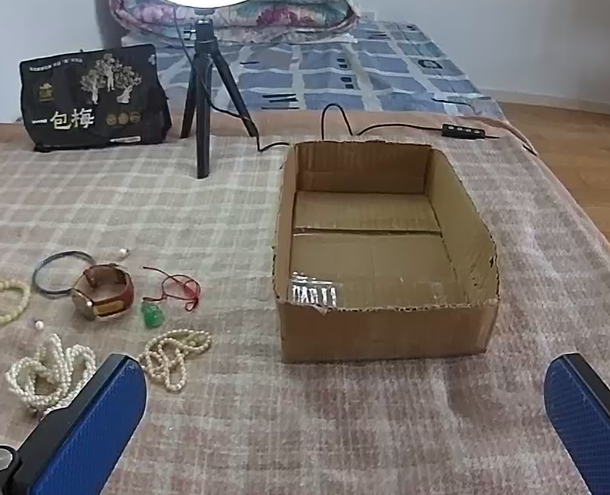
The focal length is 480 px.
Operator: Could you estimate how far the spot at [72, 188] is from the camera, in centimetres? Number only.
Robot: 56.0
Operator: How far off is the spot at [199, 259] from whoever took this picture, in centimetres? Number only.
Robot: 45.1
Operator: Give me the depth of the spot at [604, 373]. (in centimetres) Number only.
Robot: 32.1
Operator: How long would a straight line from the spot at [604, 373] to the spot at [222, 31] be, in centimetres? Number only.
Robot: 124.8
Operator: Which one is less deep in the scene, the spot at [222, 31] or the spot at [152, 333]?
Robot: spot at [152, 333]
